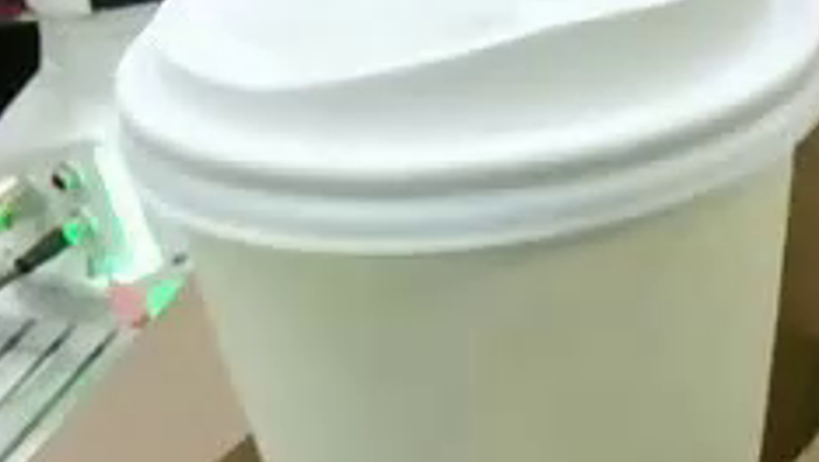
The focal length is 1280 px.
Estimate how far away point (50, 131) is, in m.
0.694
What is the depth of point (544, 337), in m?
0.134
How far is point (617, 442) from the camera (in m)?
0.147
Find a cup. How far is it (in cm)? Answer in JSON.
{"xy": [463, 145], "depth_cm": 12.0}
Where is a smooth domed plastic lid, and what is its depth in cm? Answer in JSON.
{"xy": [449, 75], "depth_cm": 12.0}
